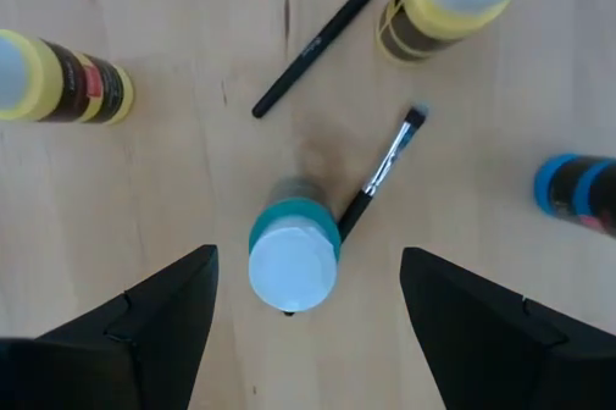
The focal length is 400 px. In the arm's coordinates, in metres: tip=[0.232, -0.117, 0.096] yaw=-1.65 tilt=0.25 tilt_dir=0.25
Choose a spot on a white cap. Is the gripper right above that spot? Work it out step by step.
White cap: at (293, 260)
Spot straight below the gripper: (308, 254)
Gap right in the image: about -0.005 m
Gap up in the image: about -0.002 m
Image right, in the arm's axes = (cos(yaw), sin(yaw)) = (cos(-1.65), sin(-1.65)) = (-0.079, -0.997)
Image up, in the arm's axes = (-sin(yaw), cos(yaw)) = (0.997, -0.079)
Move = gap right * image right + gap up * image up = -0.005 * (-0.079, -0.997) + (-0.002) * (0.997, -0.079) = (-0.002, 0.005) m
Target = tip + move = (0.232, -0.117) + (-0.002, 0.005) = (0.230, -0.112) m
Distance to move = sqrt((-0.002)^2 + 0.005^2) = 0.005 m
Lined up (within 0.02 m)? 0.005 < 0.02, so yes
